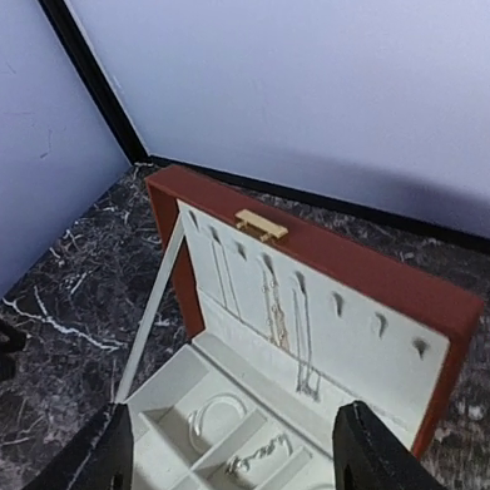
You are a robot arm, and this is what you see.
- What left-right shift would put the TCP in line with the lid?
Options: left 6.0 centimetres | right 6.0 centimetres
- right 6.0 centimetres
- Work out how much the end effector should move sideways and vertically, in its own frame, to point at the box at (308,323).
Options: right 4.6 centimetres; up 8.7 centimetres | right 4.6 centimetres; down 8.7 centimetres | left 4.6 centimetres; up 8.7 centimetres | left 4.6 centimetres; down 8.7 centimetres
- right 4.6 centimetres; down 8.7 centimetres
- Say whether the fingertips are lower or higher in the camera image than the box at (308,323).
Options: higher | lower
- lower
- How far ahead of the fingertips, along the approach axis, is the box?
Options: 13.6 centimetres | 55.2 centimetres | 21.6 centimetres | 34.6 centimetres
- 13.6 centimetres
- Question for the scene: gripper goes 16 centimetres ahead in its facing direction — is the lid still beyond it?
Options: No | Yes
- No
